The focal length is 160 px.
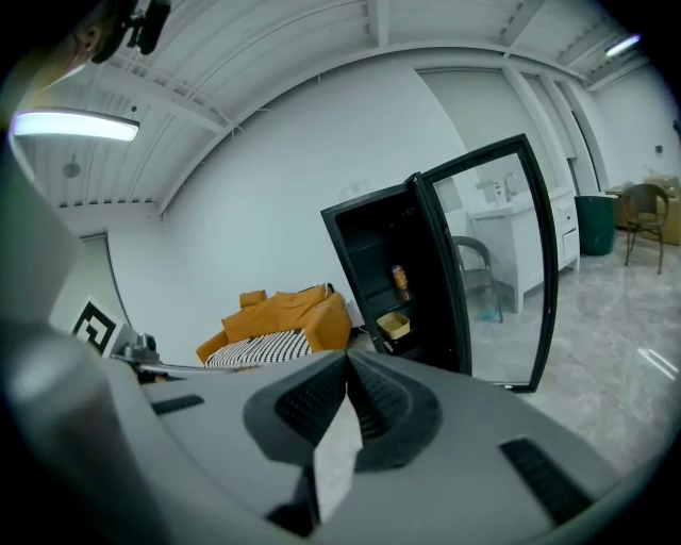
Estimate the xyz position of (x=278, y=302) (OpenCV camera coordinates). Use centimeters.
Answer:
(-64.0, 31.3, 144.5)

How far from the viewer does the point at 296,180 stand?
1387mm

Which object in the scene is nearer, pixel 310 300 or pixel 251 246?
pixel 310 300

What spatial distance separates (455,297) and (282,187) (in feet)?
5.415

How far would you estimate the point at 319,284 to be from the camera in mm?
1541

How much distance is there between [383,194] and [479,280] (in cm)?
47.4

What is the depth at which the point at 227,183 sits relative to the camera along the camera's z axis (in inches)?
60.31

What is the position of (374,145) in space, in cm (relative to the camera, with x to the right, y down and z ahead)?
(25.4, -110.8, 119.8)

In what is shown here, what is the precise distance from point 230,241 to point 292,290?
967mm

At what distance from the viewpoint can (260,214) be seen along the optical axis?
151.2 centimetres

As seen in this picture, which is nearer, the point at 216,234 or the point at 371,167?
the point at 371,167

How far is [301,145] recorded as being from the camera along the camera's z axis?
4.319 ft

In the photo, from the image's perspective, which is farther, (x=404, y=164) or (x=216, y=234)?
(x=216, y=234)

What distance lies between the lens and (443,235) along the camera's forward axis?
48.4cm

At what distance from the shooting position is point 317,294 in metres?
1.374

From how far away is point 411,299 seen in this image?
0.781 meters

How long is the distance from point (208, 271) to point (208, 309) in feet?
1.840
